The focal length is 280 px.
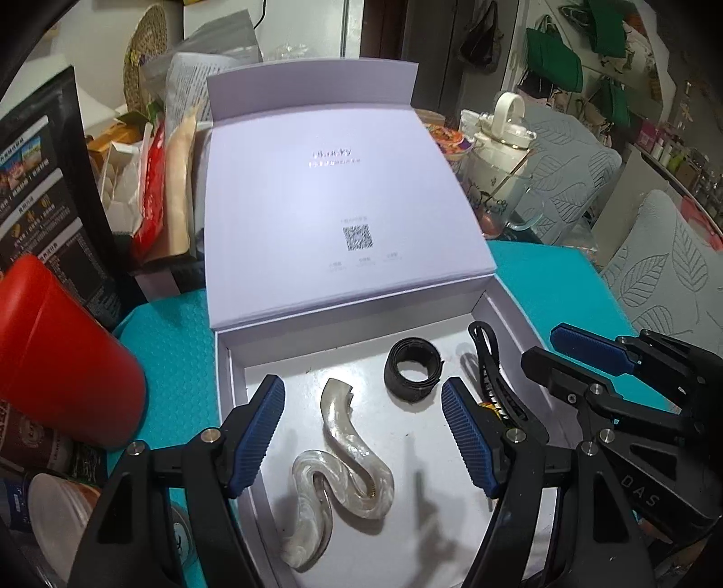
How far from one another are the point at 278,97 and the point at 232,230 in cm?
16.1

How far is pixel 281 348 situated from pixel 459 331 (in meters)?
0.15

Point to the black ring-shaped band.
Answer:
(412, 369)

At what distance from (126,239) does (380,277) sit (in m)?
0.23

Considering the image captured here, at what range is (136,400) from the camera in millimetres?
161

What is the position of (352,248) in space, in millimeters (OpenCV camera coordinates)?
(-5, -41, 192)

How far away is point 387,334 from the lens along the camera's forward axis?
0.23 m

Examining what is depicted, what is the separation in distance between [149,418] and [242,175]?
0.712 feet

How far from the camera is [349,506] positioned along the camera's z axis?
125 mm

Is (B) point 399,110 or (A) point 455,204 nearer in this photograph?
(A) point 455,204

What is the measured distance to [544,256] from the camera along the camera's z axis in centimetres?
31.1

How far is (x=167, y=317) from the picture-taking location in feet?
0.72

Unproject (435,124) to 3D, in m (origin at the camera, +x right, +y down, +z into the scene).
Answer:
(0.174, -0.415, 0.520)

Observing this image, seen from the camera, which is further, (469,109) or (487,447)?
(469,109)

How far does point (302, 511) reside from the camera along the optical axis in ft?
0.39

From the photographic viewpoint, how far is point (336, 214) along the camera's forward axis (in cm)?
19.8

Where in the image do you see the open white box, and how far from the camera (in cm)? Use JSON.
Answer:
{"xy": [226, 362], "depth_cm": 16.7}

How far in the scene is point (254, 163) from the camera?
0.20 metres

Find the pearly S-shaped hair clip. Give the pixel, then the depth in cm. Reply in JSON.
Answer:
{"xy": [339, 471], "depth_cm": 13.6}
